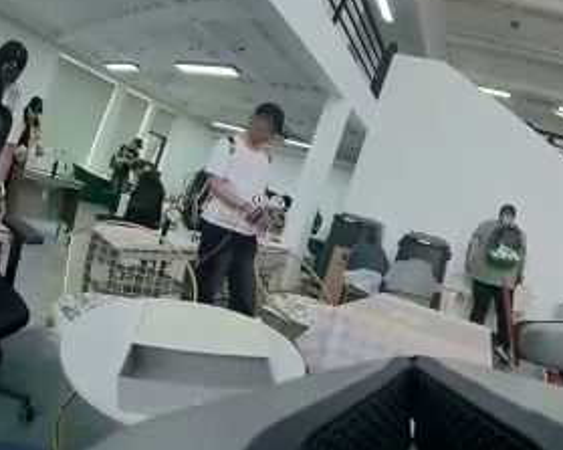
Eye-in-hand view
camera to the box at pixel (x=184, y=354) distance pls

21.9 in

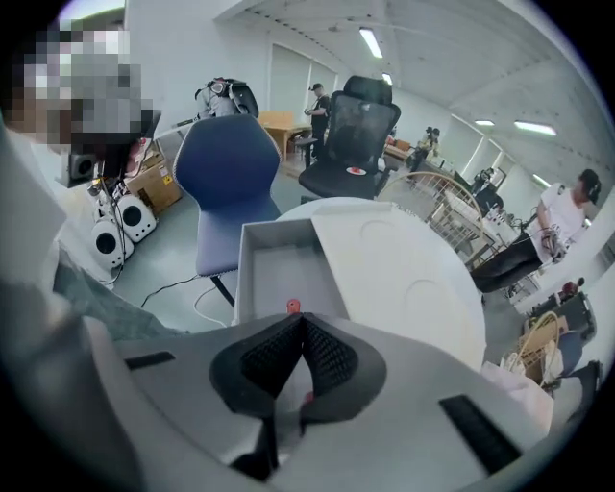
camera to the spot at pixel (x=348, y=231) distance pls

7.2 in

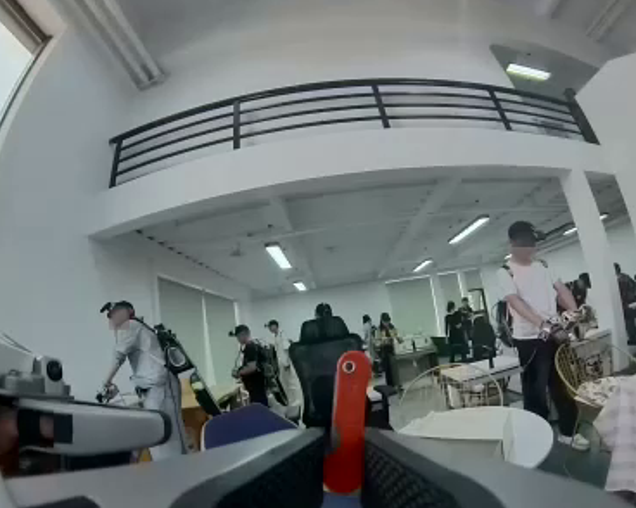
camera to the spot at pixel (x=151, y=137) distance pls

113.3 in

